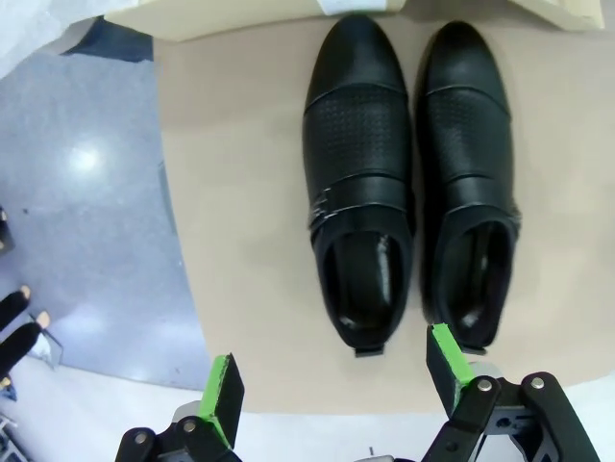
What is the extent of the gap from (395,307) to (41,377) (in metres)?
2.512

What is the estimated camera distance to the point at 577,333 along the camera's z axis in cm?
34.1

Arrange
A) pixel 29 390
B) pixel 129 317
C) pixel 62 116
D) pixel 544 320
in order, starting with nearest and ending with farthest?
pixel 544 320 < pixel 62 116 < pixel 129 317 < pixel 29 390

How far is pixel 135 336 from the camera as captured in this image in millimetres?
1497

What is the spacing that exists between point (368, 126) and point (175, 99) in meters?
0.194

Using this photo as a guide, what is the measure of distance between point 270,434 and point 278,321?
4.574ft

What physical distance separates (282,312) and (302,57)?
0.838 feet

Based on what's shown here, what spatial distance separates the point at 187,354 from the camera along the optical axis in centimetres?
147.3

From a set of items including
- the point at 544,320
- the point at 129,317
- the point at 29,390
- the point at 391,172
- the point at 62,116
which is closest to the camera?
the point at 391,172

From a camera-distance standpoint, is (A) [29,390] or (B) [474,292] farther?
(A) [29,390]

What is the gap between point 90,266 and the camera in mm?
1388

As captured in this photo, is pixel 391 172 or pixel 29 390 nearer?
pixel 391 172

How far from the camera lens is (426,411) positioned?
15.75 inches

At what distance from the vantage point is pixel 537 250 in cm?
31.4

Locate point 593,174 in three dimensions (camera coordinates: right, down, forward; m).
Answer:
(0.293, -0.078, 0.277)

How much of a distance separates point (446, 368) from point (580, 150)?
1.024ft

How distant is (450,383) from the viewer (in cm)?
10.5

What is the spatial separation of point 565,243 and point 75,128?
5.325ft

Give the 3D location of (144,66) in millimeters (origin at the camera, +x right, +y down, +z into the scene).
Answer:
(-633, -677, 1061)

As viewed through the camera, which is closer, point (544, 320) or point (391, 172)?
point (391, 172)

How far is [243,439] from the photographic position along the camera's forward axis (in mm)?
1536

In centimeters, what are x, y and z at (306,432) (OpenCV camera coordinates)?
(-4.2, 85.0, 146.4)

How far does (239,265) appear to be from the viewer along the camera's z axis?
353 millimetres
